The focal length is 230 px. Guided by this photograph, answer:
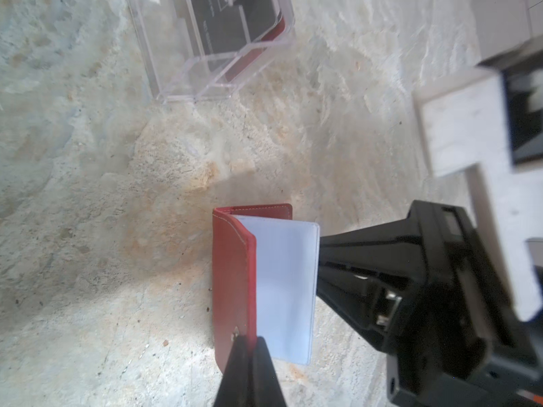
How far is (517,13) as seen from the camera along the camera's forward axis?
49.7cm

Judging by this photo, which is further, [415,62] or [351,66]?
[415,62]

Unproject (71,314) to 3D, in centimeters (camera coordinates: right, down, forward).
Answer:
(-12.1, 6.3, 12.3)

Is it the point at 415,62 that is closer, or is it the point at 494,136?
the point at 494,136

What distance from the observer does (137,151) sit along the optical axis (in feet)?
0.498

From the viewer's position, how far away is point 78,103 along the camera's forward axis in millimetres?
136

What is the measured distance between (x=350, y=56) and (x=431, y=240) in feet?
0.767

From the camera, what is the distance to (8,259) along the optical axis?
0.111 m

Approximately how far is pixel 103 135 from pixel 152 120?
3.3 cm

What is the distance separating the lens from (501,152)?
0.090 metres

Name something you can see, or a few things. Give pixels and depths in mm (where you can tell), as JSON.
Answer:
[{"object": "credit cards", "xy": [232, 21], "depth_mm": 150}, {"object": "pale clear sleeve", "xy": [284, 282]}]

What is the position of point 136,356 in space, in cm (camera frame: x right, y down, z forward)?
(-9.0, 9.6, 13.9)

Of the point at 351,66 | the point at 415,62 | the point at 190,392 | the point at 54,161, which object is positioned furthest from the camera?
the point at 415,62

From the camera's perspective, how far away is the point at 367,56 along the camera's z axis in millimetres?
298

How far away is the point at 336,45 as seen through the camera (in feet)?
0.886

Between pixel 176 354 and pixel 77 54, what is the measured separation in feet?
0.656

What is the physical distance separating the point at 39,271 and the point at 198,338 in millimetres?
108

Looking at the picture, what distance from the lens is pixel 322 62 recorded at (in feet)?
0.841
